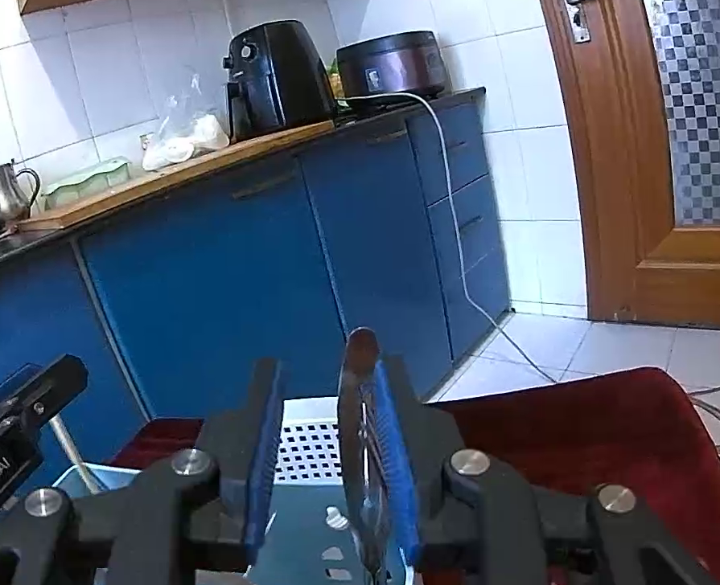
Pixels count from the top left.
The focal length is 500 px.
The fork at x=364, y=460 closer than the spot at x=552, y=362? (yes/no)
Yes.
The spot at x=516, y=216 closer than the spot at x=18, y=60? (yes/no)
No.
The spot at x=57, y=68 closer than the spot at x=708, y=257? (yes/no)
Yes.
